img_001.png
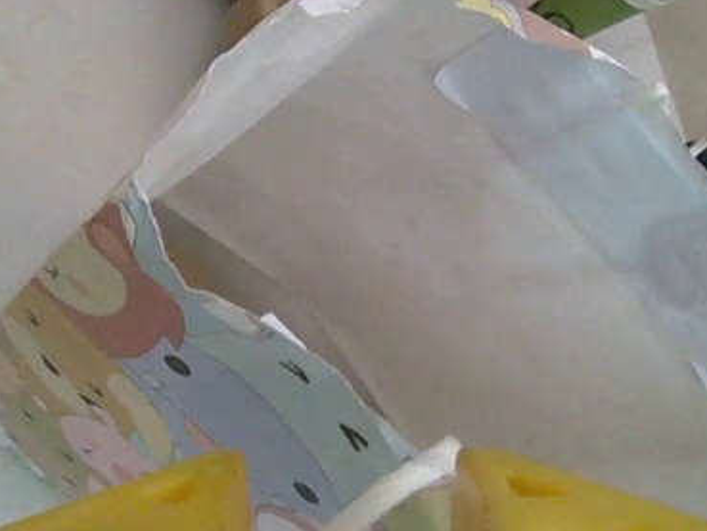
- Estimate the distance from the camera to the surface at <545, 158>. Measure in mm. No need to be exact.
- approx. 234 mm
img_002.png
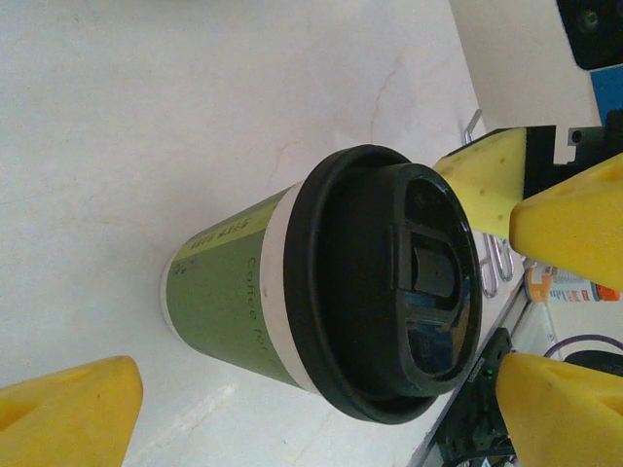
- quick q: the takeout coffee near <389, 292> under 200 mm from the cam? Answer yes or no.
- yes
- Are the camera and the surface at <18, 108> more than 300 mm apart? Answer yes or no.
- no
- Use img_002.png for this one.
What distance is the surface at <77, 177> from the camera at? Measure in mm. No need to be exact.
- approx. 166 mm
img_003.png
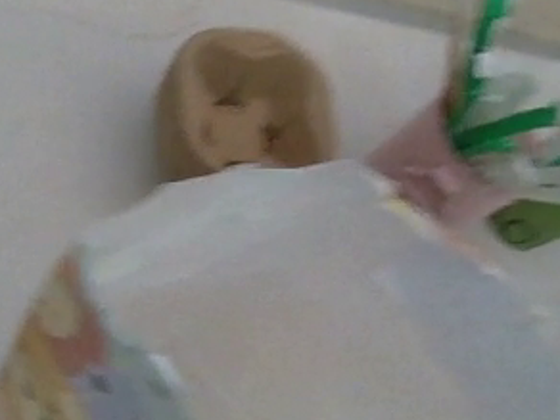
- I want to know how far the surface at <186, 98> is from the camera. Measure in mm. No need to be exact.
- approx. 445 mm
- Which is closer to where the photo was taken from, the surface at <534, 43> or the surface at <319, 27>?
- the surface at <319, 27>
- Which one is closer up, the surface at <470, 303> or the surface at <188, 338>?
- the surface at <470, 303>
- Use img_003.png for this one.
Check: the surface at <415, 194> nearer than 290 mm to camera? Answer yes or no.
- no
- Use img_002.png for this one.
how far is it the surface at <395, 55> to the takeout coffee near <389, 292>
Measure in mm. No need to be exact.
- approx. 361 mm
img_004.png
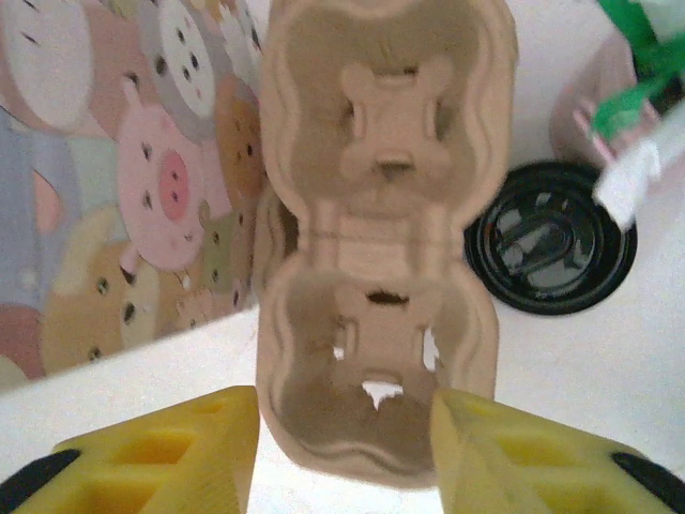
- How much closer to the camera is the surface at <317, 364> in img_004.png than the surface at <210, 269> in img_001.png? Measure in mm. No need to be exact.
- 146 mm
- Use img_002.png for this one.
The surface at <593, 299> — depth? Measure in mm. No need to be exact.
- approx. 518 mm
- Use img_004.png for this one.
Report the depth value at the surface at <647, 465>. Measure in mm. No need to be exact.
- approx. 61 mm
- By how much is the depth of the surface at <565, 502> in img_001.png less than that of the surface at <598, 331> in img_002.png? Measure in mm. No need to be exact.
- 525 mm
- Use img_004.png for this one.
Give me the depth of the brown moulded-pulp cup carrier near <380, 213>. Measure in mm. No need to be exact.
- approx. 189 mm
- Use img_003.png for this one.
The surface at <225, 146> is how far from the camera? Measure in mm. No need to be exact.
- approx. 491 mm
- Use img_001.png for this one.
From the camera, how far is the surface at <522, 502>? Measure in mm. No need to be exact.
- approx. 77 mm
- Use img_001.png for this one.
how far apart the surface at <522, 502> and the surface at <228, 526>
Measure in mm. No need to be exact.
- approx. 30 mm
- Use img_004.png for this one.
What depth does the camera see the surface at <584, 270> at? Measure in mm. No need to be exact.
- approx. 246 mm
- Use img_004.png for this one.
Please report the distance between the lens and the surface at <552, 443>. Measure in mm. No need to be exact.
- approx. 70 mm
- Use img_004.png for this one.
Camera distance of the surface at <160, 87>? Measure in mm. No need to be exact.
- approx. 160 mm
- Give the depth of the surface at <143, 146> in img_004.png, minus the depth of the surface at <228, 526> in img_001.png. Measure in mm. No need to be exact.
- 68 mm
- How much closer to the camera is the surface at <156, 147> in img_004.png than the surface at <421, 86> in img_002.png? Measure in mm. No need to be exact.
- 267 mm
